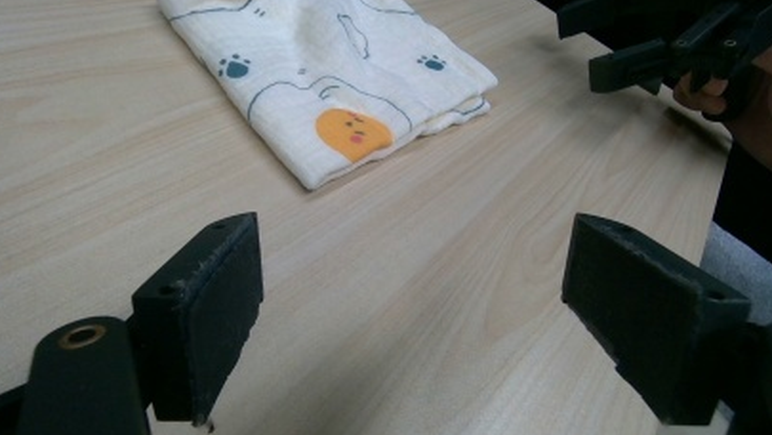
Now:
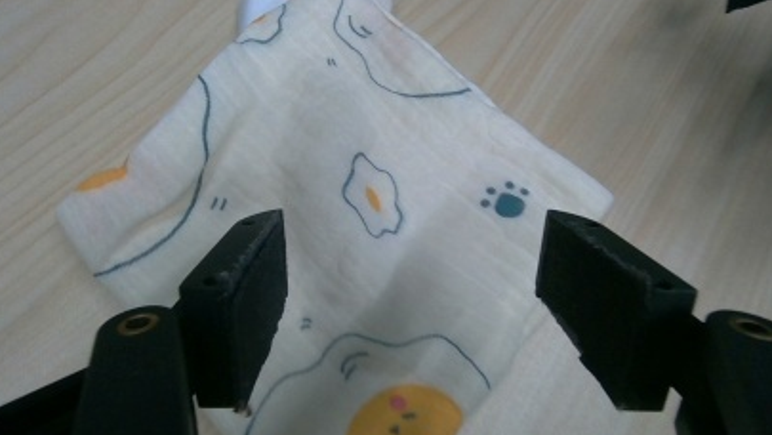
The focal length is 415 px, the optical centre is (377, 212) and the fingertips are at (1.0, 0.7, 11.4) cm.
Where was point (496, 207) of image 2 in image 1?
[426, 64]
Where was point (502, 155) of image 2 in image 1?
[432, 44]
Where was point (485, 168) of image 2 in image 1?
[422, 47]
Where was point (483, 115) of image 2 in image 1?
[423, 25]
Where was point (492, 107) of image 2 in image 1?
[429, 24]
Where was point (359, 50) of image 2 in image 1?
out of view
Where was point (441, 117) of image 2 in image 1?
[398, 21]
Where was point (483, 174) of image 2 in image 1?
[420, 49]
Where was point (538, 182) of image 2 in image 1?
[453, 60]
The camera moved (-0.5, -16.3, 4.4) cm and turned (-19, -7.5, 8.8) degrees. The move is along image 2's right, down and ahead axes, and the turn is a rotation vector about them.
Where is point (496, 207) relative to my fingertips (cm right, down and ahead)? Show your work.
In image 1: (426, 64)
Lens distortion: small
Corrected for the turn = (426, 64) rotated by (19, 7.5, -8.8) degrees = (458, -138)
Disparity in y = -138 − 207 = -345 px
Pixels from centre = -138 − 212 = -350 px
Depth = (focal length × move down − pixels from centre × move ahead) / disparity = (415 × (-16.3) − (-350) × 4.4) / (-345) = (-6764.5 − (-1540)) / (-345) = -5224.5 / (-345) = 15.1 cm
Right of the camera = (x − centre x) × depth / focal length = (496 − 377) × 15.1 / 415 = 4.3 cm
Down from the camera = (y − centre y) × depth / focal length = (207 − 212) × 15.1 / 415 = -0.2 cm
From the fingertips = (right, down, depth) − fingertips = (4.3, -0.2, 15.1) − (1.0, 0.7, 11.4) = (3.3, -0.9, 3.7) cm
Between the fingers? no
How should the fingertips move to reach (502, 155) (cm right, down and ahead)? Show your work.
In image 1: (432, 44)
Lens distortion: small
Corrected for the turn = (432, 44) rotated by (19, 7.5, -8.8) degrees = (463, -171)
Disparity in y = -171 − 155 = -326 px
Pixels from centre = -171 − 212 = -383 px
Depth = (focal length × move down − pixels from centre × move ahead) / disparity = (415 × (-16.3) − (-383) × 4.4) / (-326) = (-6764.5 − (-1685.2)) / (-326) = -5079.3 / (-326) = 15.6 cm
Right of the camera = (x − centre x) × depth / focal length = (502 − 377) × 15.6 / 415 = 4.7 cm
Down from the camera = (y − centre y) × depth / focal length = (155 − 212) × 15.6 / 415 = -2.1 cm
From the fingertips = (right, down, depth) − fingertips = (4.7, -2.1, 15.6) − (1.0, 0.7, 11.4) = (3.7, -2.8, 4.2) cm
Between the fingers? no
